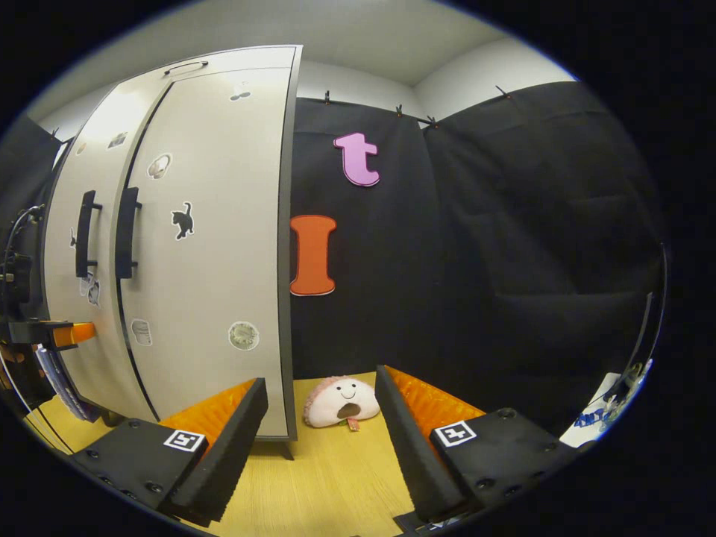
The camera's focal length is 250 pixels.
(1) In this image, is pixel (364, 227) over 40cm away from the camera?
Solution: yes
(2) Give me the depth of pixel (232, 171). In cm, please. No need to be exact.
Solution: 27cm
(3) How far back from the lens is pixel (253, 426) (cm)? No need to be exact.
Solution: 9cm
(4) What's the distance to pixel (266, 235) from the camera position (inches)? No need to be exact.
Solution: 12in
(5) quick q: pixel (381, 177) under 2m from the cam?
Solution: yes
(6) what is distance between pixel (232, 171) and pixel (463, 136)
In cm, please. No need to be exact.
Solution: 107cm
